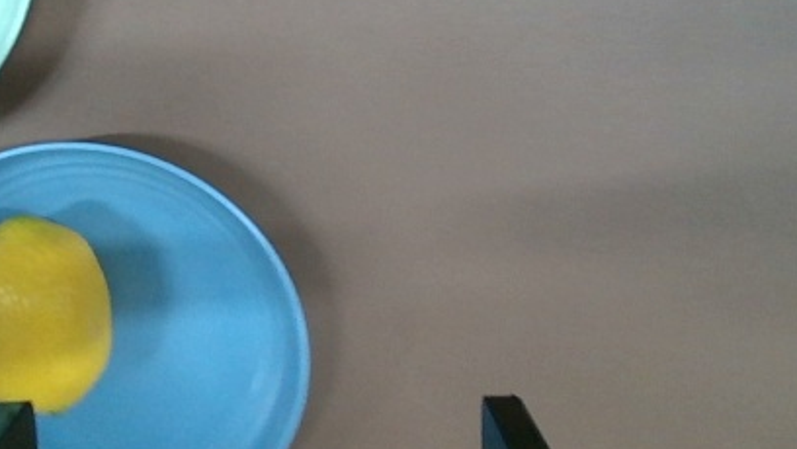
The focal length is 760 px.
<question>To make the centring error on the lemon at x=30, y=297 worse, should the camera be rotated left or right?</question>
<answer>right</answer>
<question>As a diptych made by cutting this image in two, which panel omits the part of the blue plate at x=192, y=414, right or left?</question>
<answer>right</answer>
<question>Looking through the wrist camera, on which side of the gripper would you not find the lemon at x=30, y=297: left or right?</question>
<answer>right</answer>
